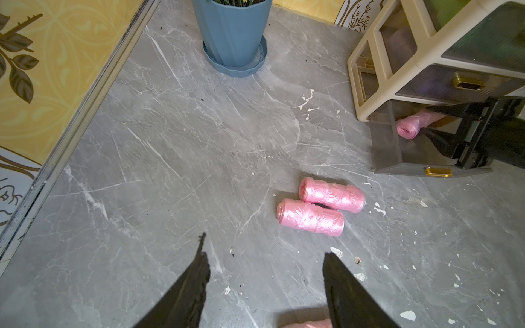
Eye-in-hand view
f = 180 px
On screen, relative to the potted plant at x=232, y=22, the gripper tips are lower.
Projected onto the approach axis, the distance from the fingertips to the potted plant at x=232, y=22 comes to 26.9 centimetres.
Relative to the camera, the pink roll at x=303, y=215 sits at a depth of 27.3 centimetres.
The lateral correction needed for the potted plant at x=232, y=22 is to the left.
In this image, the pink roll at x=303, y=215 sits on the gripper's right.
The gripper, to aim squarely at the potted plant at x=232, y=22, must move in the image up.
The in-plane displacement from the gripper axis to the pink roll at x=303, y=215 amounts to 5.9 centimetres right and 10.6 centimetres down.
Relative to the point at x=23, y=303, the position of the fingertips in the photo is higher.
